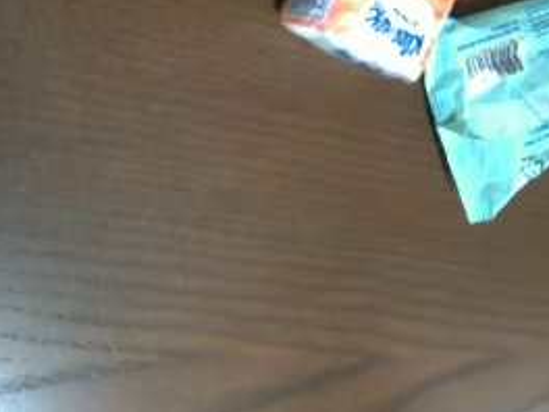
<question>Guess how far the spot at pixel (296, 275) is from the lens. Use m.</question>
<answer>Around 0.287 meters.</answer>
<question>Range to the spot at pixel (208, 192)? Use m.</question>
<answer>The spot at pixel (208, 192) sits about 0.257 meters away.</answer>
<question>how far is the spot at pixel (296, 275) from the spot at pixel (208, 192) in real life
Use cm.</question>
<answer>Close to 5.7 centimeters.</answer>
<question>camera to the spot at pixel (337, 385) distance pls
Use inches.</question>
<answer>I'd say 12.4 inches.</answer>
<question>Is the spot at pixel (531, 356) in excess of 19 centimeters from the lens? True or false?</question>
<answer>true</answer>
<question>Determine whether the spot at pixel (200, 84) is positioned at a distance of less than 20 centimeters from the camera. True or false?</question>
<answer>false</answer>
